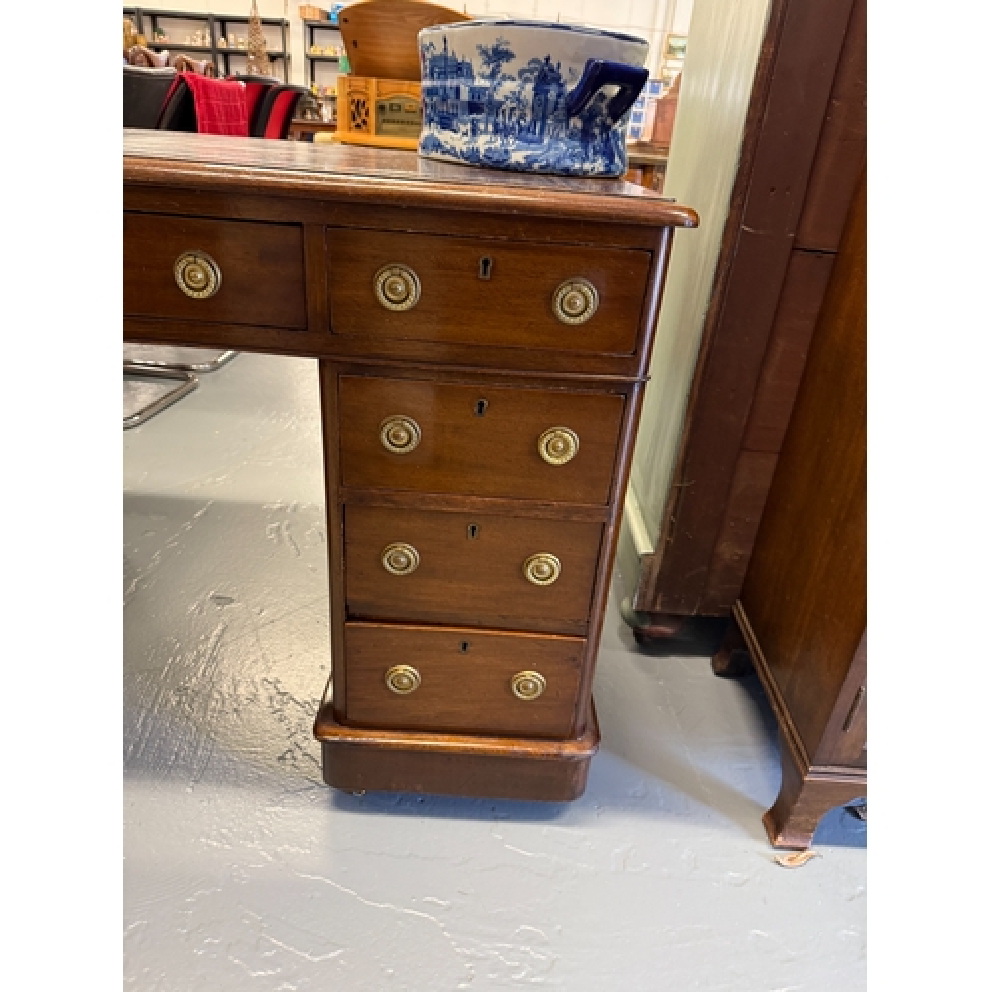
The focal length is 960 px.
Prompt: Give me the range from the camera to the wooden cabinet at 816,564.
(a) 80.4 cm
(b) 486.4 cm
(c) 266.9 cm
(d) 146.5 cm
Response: d

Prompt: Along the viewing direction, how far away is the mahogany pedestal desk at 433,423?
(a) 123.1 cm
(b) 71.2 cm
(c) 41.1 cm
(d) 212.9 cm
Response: a

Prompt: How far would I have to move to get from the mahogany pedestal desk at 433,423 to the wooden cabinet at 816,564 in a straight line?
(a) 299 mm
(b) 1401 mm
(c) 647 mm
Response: c

